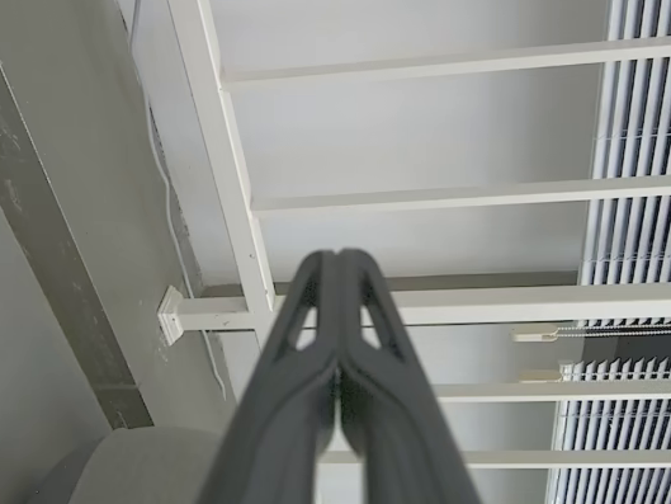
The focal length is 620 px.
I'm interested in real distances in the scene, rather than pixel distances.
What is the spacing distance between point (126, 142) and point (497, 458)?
2.869ft

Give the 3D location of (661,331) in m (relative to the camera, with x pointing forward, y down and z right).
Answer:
(1.068, 0.136, 0.554)

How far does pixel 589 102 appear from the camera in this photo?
991 millimetres

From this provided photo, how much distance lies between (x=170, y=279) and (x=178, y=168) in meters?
0.199

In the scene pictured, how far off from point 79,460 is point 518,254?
812 mm

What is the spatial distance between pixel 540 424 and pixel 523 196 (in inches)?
25.63

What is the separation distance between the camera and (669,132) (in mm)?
824

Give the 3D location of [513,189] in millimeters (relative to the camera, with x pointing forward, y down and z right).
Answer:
(828, -83, 235)

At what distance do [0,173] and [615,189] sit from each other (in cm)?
75.3

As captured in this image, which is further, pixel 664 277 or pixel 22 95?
pixel 664 277

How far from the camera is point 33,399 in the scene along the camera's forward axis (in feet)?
2.504

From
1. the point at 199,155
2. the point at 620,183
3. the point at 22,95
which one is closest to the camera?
the point at 22,95

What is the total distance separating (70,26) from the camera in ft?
2.491

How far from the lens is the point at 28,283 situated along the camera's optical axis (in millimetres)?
766

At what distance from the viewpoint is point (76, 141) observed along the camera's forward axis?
756 millimetres

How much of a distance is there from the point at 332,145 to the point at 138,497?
647 mm

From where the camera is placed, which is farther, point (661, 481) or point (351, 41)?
point (661, 481)

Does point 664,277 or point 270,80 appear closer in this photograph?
point 270,80

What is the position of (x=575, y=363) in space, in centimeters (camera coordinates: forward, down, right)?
(113.4, 20.1, 43.1)

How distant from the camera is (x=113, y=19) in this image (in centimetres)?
87.4

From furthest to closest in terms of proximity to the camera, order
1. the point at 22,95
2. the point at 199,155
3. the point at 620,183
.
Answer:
the point at 199,155 → the point at 620,183 → the point at 22,95

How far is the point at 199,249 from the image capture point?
1.177 meters

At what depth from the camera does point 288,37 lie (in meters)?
0.968
